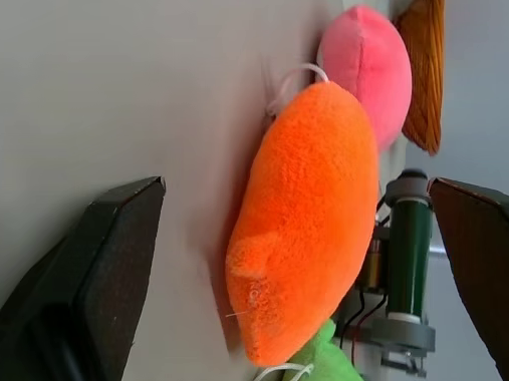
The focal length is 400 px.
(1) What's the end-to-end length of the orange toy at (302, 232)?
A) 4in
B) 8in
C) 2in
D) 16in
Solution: A
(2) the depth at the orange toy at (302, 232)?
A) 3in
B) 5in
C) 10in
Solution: B
